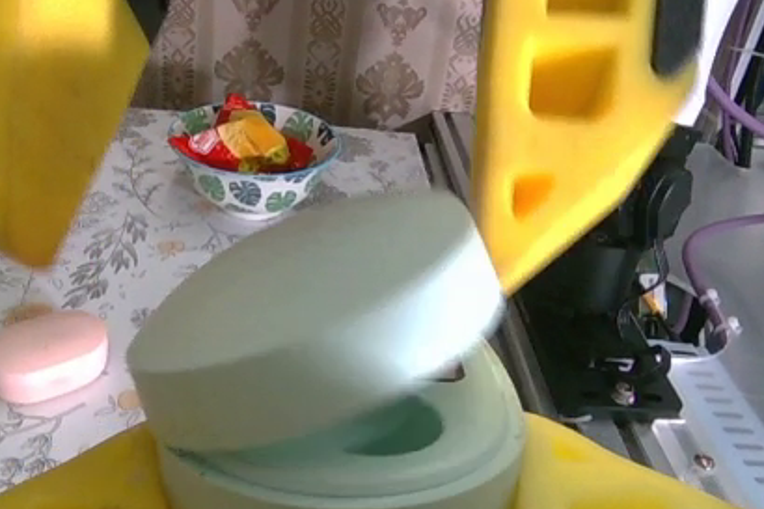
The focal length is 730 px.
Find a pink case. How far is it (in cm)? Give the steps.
Location: (43, 357)
Edges: (35, 319), (59, 393)
Apparent span = √((59 − 35)² + (393 − 319)²) = 78 px
Real span ≈ 4.0 cm
Distance from the camera = focal length × real span ÷ apparent span = 730 × 4.0 ÷ 78 = 37.4 cm
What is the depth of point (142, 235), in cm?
49.4
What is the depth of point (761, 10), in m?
0.643
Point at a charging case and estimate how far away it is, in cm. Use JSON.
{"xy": [330, 401], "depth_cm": 6.1}
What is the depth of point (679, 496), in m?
0.068
